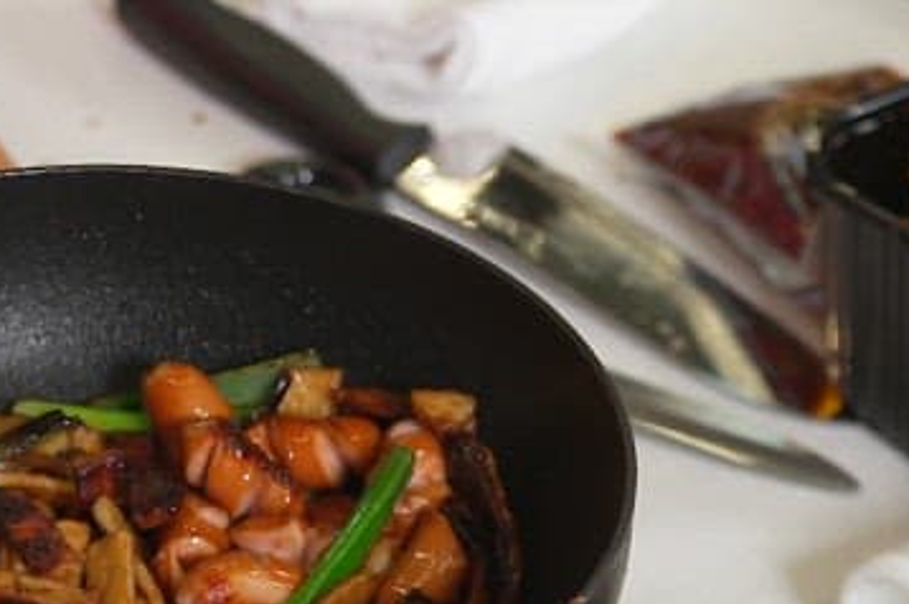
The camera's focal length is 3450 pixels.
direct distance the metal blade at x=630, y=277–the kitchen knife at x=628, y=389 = 6.3 cm
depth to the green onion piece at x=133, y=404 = 92.6 cm
